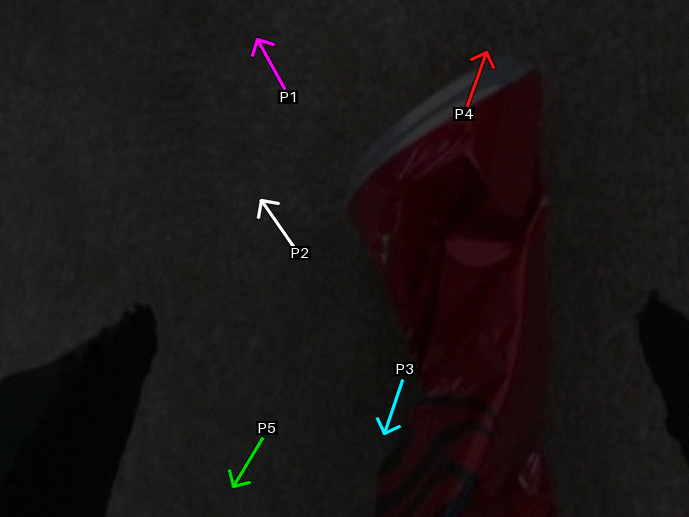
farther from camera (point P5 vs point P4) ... Point P5.
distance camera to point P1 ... 21.0 cm.
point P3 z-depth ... 19.0 cm.
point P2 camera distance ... 20.9 cm.
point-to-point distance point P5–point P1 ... 11.7 cm.
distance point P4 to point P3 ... 9.3 cm.
